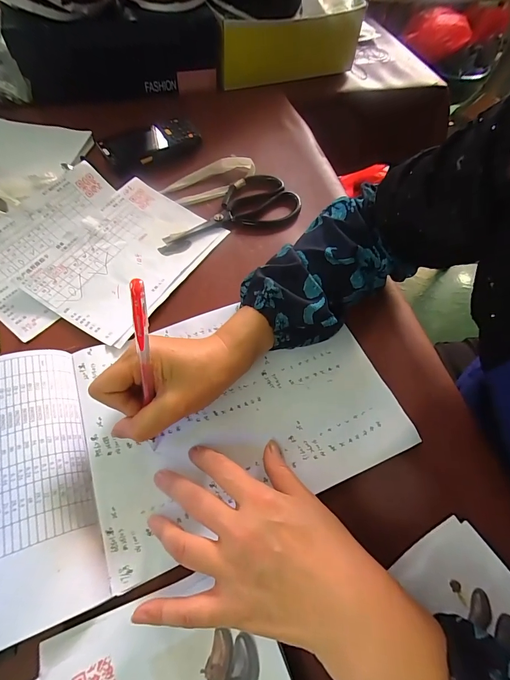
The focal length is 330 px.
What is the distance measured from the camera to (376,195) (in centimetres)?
32.9

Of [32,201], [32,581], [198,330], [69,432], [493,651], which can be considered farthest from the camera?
[32,201]

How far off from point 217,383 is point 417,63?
98.2cm

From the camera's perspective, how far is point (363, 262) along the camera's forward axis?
330 millimetres

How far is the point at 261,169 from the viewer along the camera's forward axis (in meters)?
0.485

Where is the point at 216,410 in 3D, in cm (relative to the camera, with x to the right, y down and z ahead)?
(-3.8, 6.8, 32.2)

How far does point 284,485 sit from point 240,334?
0.423 ft

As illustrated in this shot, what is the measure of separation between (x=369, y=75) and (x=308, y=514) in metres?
0.913

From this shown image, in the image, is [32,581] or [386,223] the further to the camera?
[386,223]

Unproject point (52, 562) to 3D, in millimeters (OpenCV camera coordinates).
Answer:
(-143, 156, 235)

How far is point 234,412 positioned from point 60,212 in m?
0.337

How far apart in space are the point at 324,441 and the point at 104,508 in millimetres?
198

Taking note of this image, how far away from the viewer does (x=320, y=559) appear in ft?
0.683

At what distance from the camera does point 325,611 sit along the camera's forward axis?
19.3cm

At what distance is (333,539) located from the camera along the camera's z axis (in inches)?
8.64

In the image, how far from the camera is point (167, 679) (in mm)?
228

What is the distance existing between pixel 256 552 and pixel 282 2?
947mm

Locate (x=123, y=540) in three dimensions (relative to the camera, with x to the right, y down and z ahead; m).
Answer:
(-0.105, 0.160, 0.267)

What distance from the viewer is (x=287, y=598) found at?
7.85 inches

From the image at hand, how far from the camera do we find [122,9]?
1.744ft

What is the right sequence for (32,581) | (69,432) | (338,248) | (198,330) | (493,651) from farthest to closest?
(198,330), (338,248), (69,432), (32,581), (493,651)

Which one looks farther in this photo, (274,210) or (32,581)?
(274,210)
